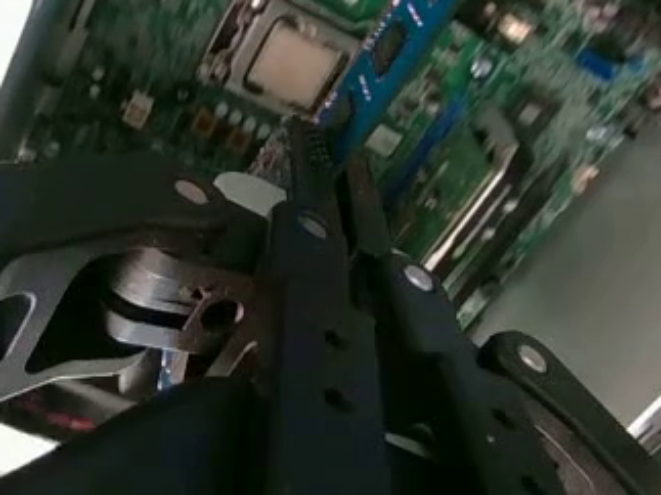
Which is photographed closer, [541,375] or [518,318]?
[541,375]

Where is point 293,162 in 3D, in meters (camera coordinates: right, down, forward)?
(-0.007, -0.015, 0.148)

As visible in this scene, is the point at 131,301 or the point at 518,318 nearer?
the point at 131,301

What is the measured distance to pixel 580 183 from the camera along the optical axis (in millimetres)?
402

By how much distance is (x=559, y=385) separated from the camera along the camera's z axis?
0.12 metres

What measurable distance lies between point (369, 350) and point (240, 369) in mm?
16

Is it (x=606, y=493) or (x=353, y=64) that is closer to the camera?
(x=606, y=493)

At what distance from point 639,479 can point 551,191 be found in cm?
30.6

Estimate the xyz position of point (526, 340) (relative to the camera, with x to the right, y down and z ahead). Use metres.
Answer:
(0.030, 0.014, 0.130)

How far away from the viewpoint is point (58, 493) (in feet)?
0.22

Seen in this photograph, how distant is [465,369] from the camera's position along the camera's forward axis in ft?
0.35

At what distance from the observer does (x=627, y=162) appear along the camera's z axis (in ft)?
1.28

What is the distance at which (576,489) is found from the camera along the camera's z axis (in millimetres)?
111

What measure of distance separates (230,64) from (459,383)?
0.28 metres

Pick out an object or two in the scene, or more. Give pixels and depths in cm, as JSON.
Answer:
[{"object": "processor socket", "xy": [291, 54], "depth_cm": 35.8}]

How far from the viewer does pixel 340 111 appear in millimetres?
163

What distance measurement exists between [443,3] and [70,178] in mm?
80

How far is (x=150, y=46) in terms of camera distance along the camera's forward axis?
35.7cm
